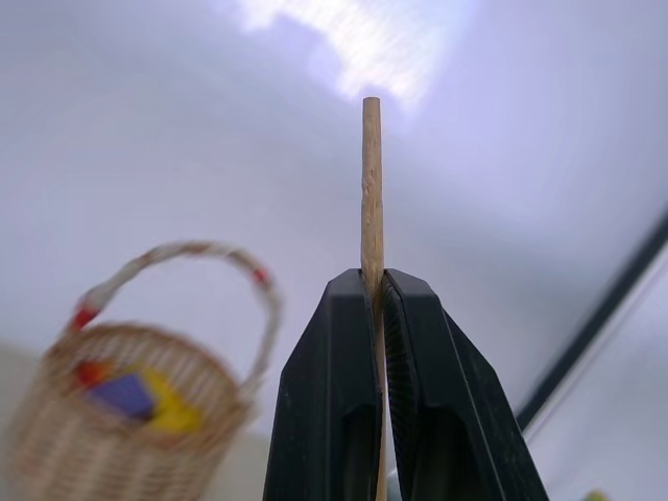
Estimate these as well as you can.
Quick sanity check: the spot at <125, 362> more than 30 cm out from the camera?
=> Yes.
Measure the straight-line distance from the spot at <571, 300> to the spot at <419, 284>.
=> 87.2 cm.
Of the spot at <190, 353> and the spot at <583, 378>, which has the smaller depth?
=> The spot at <190, 353>.
